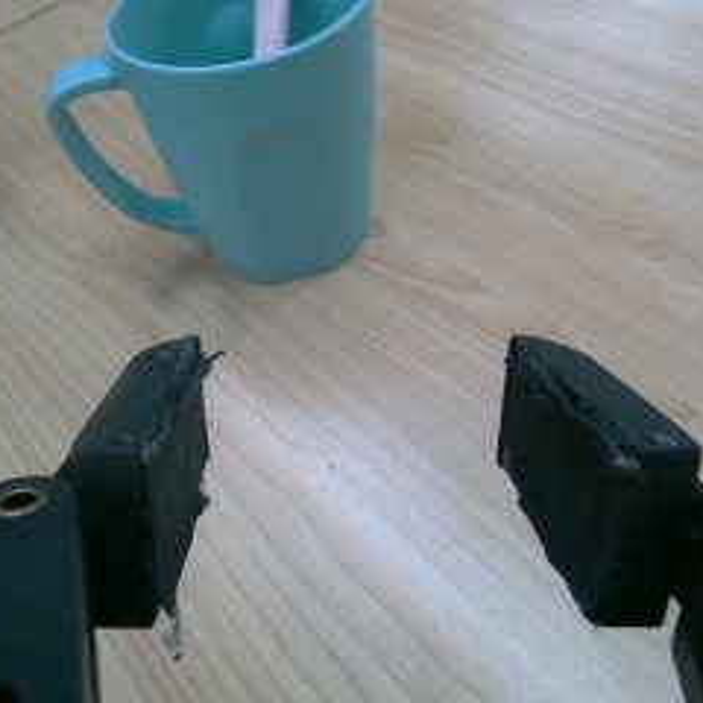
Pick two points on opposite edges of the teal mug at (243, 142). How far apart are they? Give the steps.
Physical size: about 11.1 cm
Edges: (60, 142), (373, 142)
Size in the image = 373 - 60 = 313 px
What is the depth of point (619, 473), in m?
0.070
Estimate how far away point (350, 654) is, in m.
0.178
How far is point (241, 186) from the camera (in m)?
0.216
